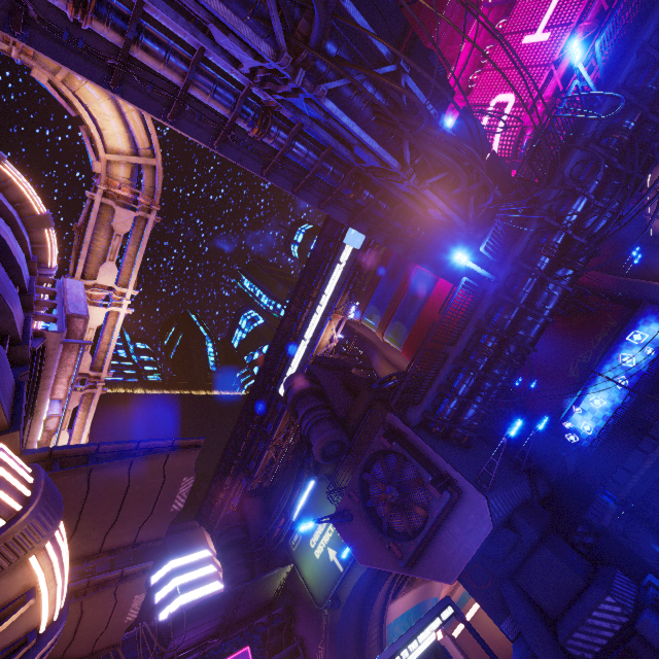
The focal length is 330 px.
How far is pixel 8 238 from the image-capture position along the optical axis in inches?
364

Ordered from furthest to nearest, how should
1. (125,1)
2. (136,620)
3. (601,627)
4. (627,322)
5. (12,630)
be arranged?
(136,620)
(627,322)
(601,627)
(125,1)
(12,630)

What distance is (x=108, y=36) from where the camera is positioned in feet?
27.3

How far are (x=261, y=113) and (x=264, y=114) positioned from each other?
0.11 metres

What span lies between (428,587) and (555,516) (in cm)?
2026

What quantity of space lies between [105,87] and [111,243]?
7.95 metres

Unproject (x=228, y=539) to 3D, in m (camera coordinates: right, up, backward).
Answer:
(-9.34, -19.30, -30.34)

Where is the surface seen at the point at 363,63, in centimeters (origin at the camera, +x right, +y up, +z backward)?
(91, 704, -871)

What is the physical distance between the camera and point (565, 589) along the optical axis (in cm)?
1313

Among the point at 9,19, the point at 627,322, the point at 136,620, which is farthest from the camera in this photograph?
the point at 136,620

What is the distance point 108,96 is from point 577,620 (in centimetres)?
2775

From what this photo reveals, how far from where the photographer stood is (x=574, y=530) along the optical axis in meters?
19.1

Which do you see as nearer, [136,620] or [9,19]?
[9,19]

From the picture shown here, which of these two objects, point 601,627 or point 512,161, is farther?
point 512,161

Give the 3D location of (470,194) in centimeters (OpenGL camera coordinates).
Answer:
(567, 546, -1328)

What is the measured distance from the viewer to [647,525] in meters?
18.9

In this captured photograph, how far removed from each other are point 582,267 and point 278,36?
1474cm

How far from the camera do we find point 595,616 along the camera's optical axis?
1224 cm

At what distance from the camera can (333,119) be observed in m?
9.73

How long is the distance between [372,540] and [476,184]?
16.4 m

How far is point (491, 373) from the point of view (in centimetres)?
1595

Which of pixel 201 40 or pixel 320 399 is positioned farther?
pixel 320 399

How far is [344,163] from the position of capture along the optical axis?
47.9 feet
